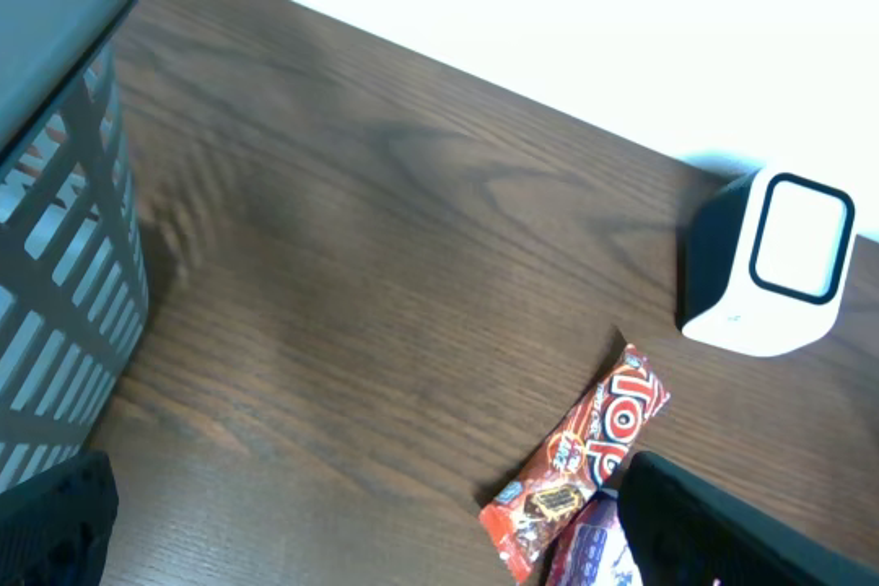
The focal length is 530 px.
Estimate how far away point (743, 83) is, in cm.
38.9
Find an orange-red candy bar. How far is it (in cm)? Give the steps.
Location: (581, 453)
Edge pixels: (498, 551), (647, 367)
Apparent size = √((647 − 498)² + (551 − 367)²) = 237 px
Physical size ≈ 16.3 cm
Depth = focal length × physical size ÷ apparent size = 530 × 16.3 ÷ 237 = 36.5 cm
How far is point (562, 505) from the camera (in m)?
0.329
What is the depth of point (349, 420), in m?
0.343
